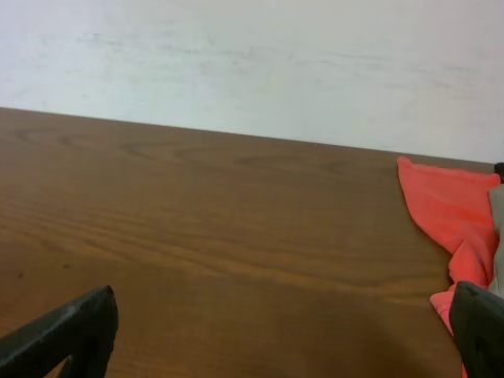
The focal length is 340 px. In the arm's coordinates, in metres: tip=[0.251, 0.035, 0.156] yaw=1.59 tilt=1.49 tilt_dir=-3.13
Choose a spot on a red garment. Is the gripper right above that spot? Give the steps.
Red garment: pixel (452, 210)
Going straight down, the gripper lands: below the picture
Error right in the picture ≈ 0.223 m
Error up in the picture ≈ 0.300 m
Picture right, in the arm's axes = (cos(yaw), sin(yaw)) = (cos(1.59), sin(1.59)) = (-0.019, 1.000)
Picture up, in the arm's axes = (-sin(yaw), cos(yaw)) = (-1.000, -0.019)
Move = error right * picture right + error up * picture up = 0.223 * (-0.019, 1.000) + 0.300 * (-1.000, -0.019) = (-0.304, 0.217) m
Goal = tip + move = (0.251, 0.035) + (-0.304, 0.217) = (-0.053, 0.252) m
Distance to move = sqrt((-0.304)^2 + 0.217^2) = 0.374 m
Lined up (within 0.02 m)? 0.374 >= 0.02, so no
